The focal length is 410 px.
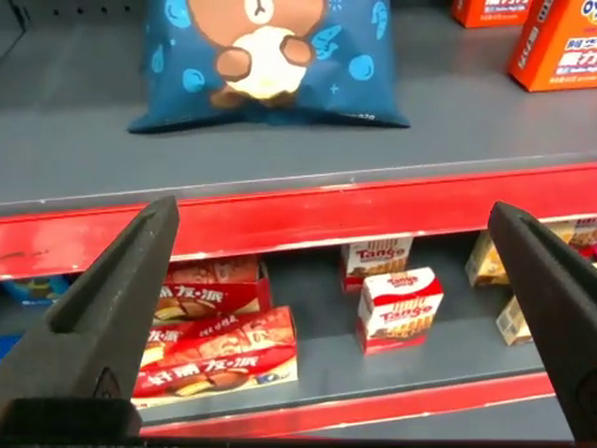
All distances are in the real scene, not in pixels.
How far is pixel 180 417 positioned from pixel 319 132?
0.466 metres

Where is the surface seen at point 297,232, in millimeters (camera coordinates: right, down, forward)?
(0, 5, 271)

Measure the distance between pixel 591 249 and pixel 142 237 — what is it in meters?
0.837

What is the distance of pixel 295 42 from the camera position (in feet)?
0.895

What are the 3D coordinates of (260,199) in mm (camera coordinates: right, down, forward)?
(-24, -16, 262)

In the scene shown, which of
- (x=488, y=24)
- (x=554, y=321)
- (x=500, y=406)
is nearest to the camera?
(x=554, y=321)

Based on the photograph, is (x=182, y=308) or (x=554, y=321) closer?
(x=554, y=321)

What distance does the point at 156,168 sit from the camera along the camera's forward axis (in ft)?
0.912

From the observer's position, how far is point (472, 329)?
0.641 metres

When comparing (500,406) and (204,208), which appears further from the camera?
(500,406)

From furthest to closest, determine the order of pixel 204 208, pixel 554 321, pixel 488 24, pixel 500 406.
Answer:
pixel 500 406 → pixel 488 24 → pixel 204 208 → pixel 554 321

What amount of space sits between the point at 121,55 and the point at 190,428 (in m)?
0.483

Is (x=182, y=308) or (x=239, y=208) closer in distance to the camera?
(x=239, y=208)

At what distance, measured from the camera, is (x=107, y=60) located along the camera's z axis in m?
0.396

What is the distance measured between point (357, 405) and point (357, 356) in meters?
0.068

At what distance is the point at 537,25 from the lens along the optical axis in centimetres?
31.7

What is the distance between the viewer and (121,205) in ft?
0.866

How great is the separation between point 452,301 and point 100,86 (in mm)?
591

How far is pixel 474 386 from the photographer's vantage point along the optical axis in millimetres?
593

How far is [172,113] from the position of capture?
29.5 cm

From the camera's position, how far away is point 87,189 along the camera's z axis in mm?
265

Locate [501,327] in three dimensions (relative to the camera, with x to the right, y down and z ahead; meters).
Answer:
(0.324, 0.165, 0.632)

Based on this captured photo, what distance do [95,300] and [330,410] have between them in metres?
0.566
